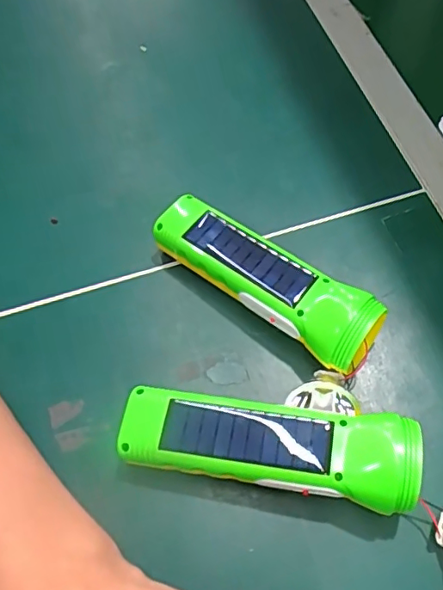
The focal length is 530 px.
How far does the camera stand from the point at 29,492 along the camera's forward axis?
0.28 metres

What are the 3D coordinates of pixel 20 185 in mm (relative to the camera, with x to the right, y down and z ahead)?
(-160, -88, 437)

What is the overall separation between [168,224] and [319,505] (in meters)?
0.20

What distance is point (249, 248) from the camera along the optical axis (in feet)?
1.13

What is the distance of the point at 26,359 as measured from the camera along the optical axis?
0.35m

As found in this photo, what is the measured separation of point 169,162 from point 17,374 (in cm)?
19.8

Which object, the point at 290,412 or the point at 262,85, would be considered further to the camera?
the point at 262,85

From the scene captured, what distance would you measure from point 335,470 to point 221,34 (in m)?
0.40

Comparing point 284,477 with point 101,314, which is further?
point 101,314

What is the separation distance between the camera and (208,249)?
344 mm

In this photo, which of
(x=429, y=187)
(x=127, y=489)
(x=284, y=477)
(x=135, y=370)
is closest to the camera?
(x=284, y=477)

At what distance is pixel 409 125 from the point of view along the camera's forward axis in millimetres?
449

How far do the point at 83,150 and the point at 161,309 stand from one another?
6.24 inches

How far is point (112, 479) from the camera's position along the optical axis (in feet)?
1.04

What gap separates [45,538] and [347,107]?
39.9 cm

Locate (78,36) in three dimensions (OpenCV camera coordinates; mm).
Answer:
(-138, -252, 521)

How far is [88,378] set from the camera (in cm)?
34.7

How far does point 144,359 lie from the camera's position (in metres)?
0.35

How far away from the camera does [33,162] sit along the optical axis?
17.41 inches

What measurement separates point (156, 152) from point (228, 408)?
0.768 feet

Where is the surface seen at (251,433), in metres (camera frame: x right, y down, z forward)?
(0.017, 0.075, 0.289)

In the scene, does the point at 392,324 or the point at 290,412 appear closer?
the point at 290,412

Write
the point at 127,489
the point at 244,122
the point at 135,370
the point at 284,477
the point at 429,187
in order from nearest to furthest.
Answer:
the point at 284,477, the point at 127,489, the point at 135,370, the point at 429,187, the point at 244,122
